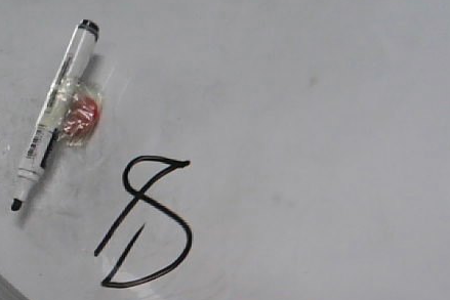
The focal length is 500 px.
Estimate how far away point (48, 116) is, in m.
0.326
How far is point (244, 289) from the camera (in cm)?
26.2
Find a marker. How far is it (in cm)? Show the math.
Pixel: (85, 35)
Edge pixels: (14, 210), (91, 21)
Apparent span = √((91 - 14)² + (210 - 21)²) = 204 px
Real span ≈ 13.6 cm
Distance = focal length · real span / apparent span = 500 · 13.6 / 204 = 33.3 cm
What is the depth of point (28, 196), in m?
0.335
